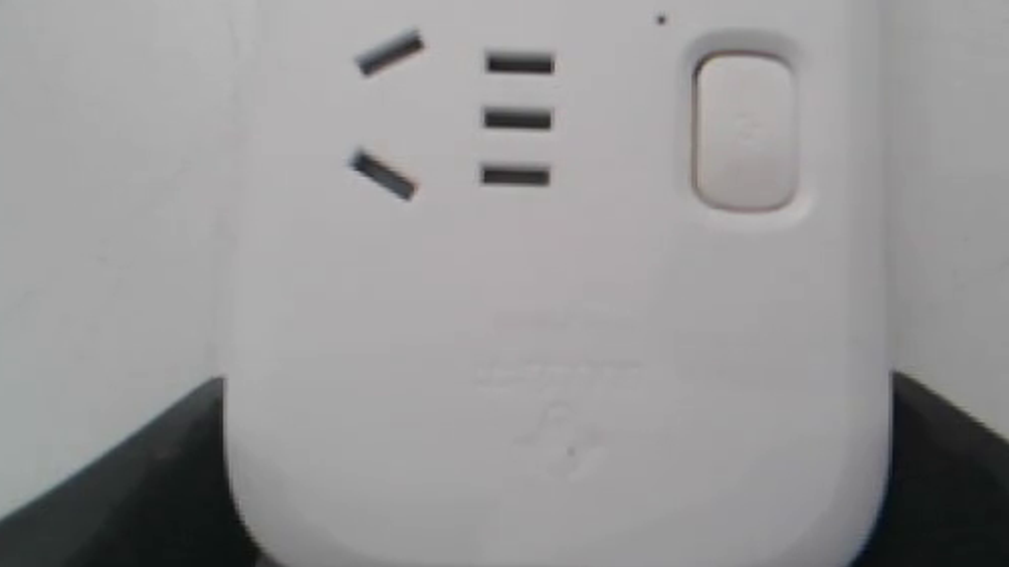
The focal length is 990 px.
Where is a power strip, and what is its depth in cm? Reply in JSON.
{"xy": [561, 288], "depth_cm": 10.2}
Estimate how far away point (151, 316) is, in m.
0.130
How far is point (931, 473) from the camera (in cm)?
9.1
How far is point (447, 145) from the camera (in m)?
0.105
